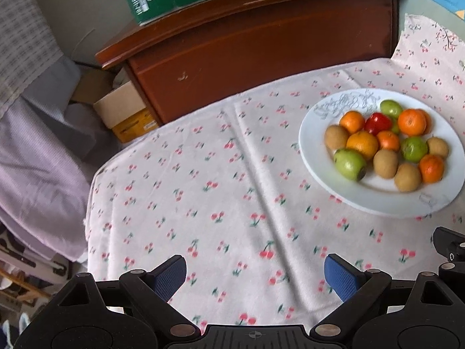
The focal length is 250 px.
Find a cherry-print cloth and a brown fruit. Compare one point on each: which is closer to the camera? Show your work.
Cherry-print cloth: at (217, 188), depth ≈ 28.1 cm
Brown fruit: at (335, 135), depth ≈ 24.7 cm
Comparison: 24.7 < 28.1
Closer: brown fruit
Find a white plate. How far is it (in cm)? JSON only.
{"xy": [376, 195], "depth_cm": 21.9}
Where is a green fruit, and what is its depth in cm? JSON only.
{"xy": [350, 162], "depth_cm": 22.0}
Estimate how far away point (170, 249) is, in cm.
24.9
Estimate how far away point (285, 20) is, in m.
0.28
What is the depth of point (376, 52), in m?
0.35
